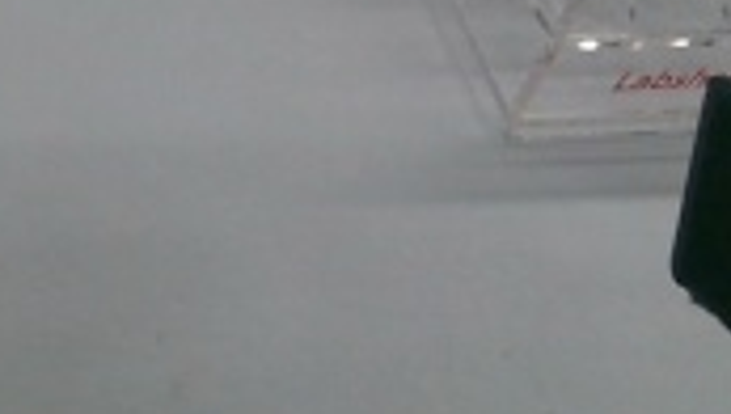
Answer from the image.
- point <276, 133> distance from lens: 21.3 cm
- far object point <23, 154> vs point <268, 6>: point <268, 6>
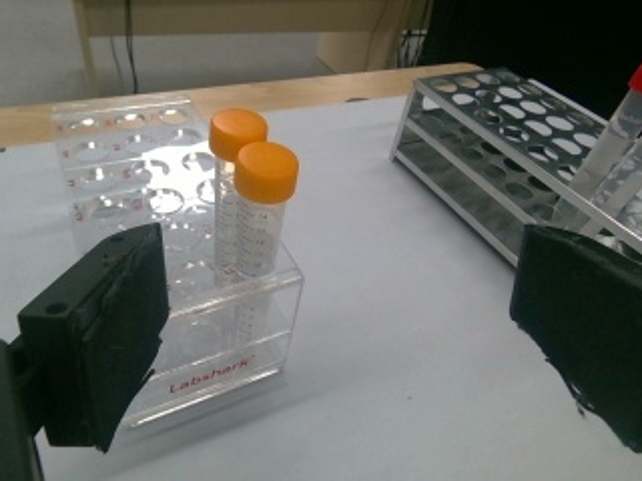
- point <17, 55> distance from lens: 184.6 cm
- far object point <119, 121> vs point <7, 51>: point <7, 51>
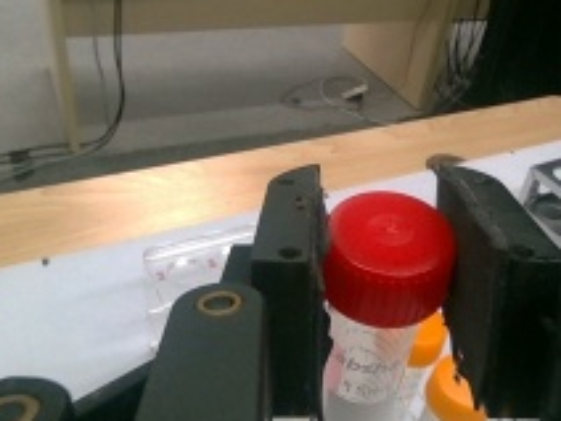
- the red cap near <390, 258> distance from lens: 9.4 cm
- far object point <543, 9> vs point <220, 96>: point <220, 96>
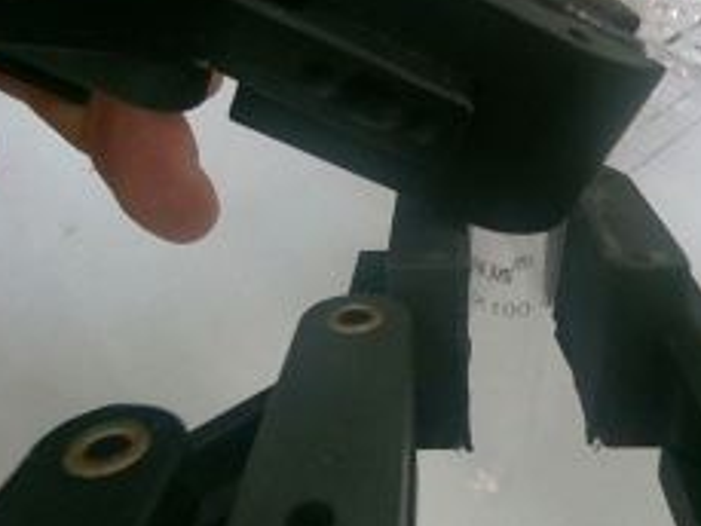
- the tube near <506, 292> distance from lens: 9.5 cm
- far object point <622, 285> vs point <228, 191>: point <228, 191>
